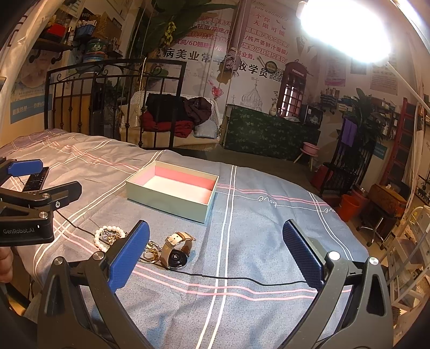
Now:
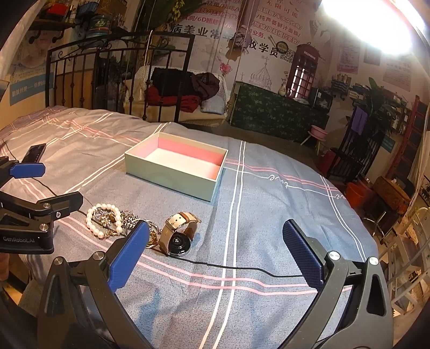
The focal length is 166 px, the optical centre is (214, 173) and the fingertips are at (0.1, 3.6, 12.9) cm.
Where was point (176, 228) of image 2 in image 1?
[174, 245]
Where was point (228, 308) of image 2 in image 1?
[220, 310]
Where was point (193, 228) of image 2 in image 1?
[189, 246]
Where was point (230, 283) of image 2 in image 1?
[222, 290]
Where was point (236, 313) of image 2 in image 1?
[228, 314]
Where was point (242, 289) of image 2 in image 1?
[233, 295]
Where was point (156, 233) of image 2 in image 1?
[157, 251]
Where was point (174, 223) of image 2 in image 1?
[172, 241]
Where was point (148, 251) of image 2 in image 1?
[151, 266]
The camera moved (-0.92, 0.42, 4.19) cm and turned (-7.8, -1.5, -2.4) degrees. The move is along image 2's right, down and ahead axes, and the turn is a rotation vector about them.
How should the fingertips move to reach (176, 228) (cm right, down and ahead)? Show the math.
Match in image 1: (174, 245)
Lens distortion: too large to triangulate
Estimated depth: about 18.2 cm
Right of the camera: about -4.4 cm
Down from the camera: about 6.4 cm
From the fingertips = (right, down, depth) - fingertips = (-4.4, 6.4, 18.2) - (0.1, 3.6, 12.9) = (-4.5, 2.8, 5.3) cm
Between the fingers? no
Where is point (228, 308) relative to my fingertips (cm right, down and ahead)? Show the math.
Match in image 1: (220, 310)
Lens distortion: too large to triangulate
Estimated depth: about 13.3 cm
Right of the camera: about 1.5 cm
Down from the camera: about 14.5 cm
From the fingertips = (right, down, depth) - fingertips = (1.5, 14.5, 13.3) - (0.1, 3.6, 12.9) = (1.4, 10.9, 0.4) cm
Between the fingers? no
